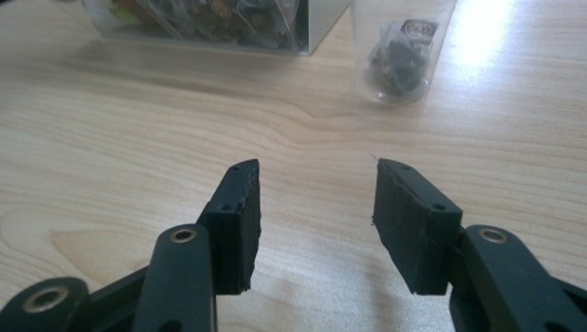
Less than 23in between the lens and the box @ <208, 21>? yes
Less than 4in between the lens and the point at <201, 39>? no
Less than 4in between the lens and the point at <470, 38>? no
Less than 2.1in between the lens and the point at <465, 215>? no
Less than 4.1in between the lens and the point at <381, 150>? no
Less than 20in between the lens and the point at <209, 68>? yes
